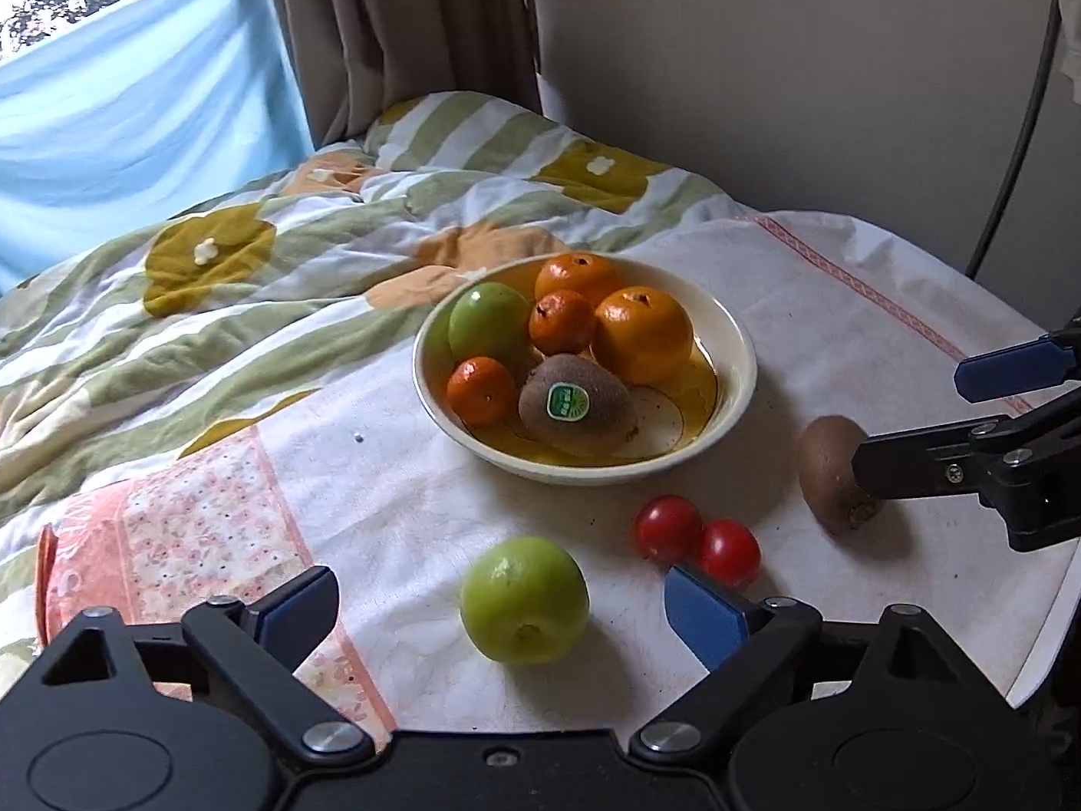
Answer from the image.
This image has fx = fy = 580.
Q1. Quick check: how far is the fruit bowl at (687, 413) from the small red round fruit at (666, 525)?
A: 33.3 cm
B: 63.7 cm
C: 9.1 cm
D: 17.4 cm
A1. C

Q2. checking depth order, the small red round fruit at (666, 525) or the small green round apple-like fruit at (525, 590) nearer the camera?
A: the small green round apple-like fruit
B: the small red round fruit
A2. A

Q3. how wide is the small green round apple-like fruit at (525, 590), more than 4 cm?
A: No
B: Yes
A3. B

